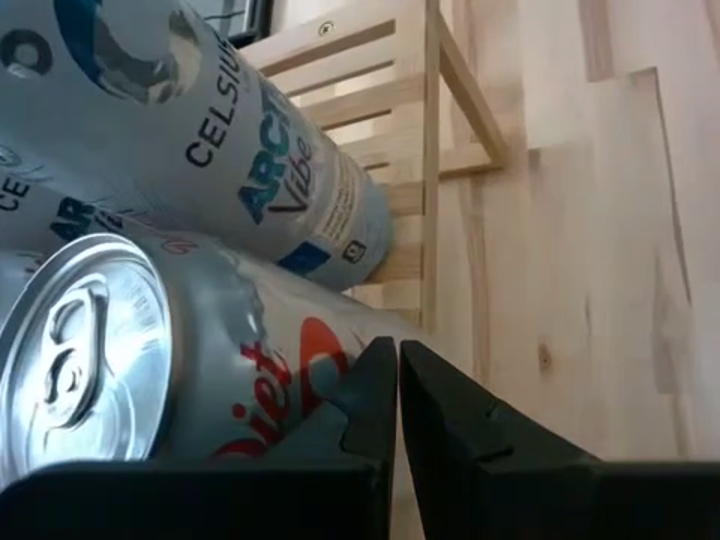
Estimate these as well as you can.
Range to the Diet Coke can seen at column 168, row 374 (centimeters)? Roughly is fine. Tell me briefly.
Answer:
Around 8 cm.
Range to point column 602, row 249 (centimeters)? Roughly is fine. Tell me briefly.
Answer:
Around 32 cm.
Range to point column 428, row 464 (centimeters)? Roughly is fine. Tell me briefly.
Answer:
Around 8 cm.
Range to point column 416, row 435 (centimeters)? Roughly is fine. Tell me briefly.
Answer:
Around 9 cm.
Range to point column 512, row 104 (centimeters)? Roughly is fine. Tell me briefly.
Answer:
Around 38 cm.
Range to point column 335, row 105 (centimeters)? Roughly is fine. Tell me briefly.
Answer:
Around 24 cm.
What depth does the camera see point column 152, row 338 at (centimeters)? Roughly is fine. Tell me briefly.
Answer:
The depth is 8 cm.
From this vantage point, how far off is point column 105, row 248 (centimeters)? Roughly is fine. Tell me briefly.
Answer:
Looks like 9 cm.
